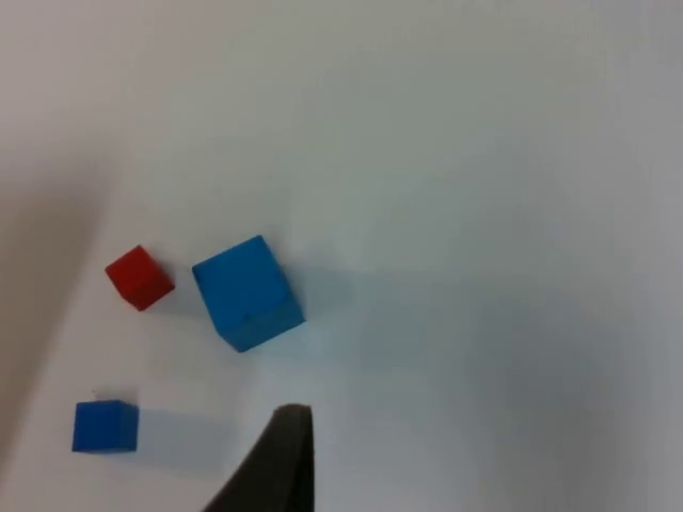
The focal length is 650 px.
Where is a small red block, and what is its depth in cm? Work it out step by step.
Position in the image: (139, 277)
Opposite edges: (123, 255), (156, 301)
Span in pixels = √((156 - 123)² + (301 - 255)²) = 57 px
Actual span ≈ 3.8 cm
Depth = focal length × actual span / span in pixels = 650 × 3.8 / 57 = 43.3 cm
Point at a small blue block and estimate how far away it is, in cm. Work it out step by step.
Position in the image: (105, 426)
Opposite edges: (105, 400), (105, 453)
Span in pixels = 453 - 400 = 53 px
Actual span ≈ 3.2 cm
Depth = focal length × actual span / span in pixels = 650 × 3.2 / 53 = 39.2 cm
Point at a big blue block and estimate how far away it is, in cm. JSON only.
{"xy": [247, 292], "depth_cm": 39.9}
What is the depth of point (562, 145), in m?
0.47
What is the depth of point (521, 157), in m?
0.47
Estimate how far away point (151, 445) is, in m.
0.42
